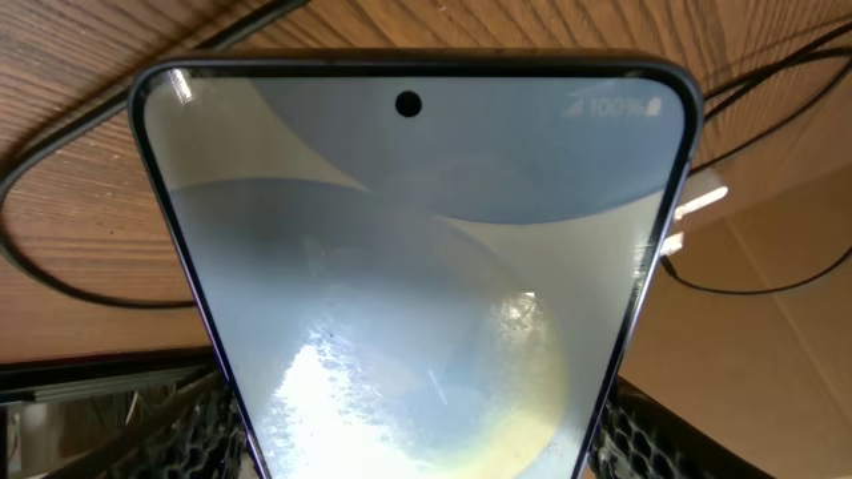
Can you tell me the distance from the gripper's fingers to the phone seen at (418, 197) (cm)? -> 5.0 centimeters.
